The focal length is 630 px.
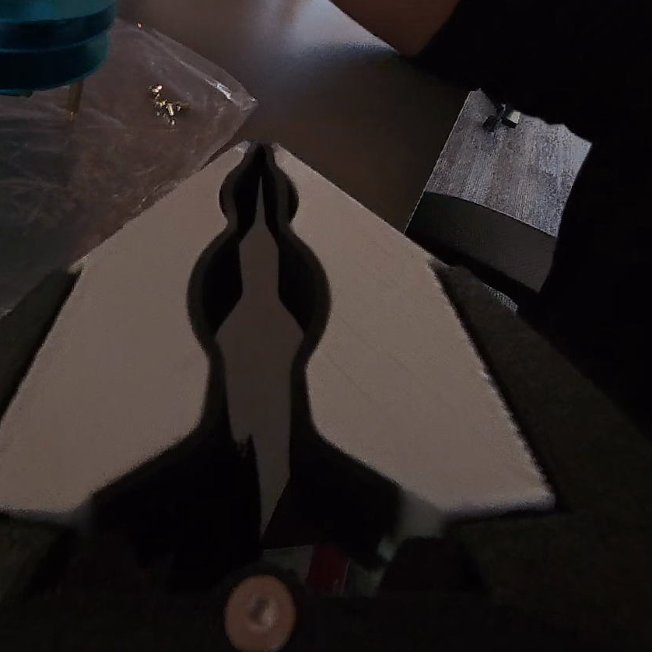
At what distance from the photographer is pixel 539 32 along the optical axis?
402 mm

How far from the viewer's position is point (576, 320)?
35.5 centimetres

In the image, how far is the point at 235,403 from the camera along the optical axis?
224 millimetres

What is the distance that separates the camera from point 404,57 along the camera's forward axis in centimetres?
51.7

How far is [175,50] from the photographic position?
1.201 feet

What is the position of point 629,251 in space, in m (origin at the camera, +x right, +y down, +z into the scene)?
(0.150, -0.042, 0.328)

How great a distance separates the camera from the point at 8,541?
0.06 m

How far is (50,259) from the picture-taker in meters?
0.23

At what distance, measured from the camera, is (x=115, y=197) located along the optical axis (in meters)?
0.26

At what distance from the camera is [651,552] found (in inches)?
2.69
